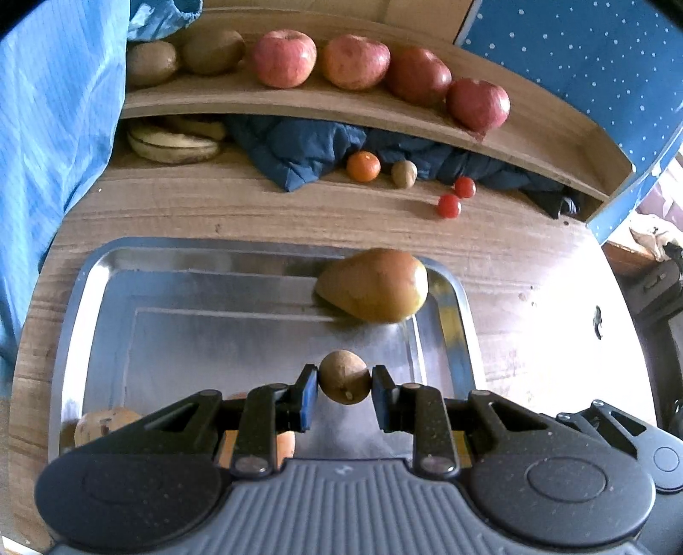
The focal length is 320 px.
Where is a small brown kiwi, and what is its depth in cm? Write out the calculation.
Location: (343, 376)
Endpoints: (344, 350), (344, 404)
Span in the image = 404 - 350 = 54 px
Physical span: about 2.6 cm
Distance from the camera = focal length * physical span / span in the image = 320 * 2.6 / 54 = 15.4 cm
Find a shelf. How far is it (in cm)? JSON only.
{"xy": [298, 100], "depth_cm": 24.5}
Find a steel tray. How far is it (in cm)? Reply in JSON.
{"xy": [86, 290], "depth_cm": 17.2}
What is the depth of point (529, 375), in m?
0.242
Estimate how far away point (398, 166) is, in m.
0.297
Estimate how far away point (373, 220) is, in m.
0.283
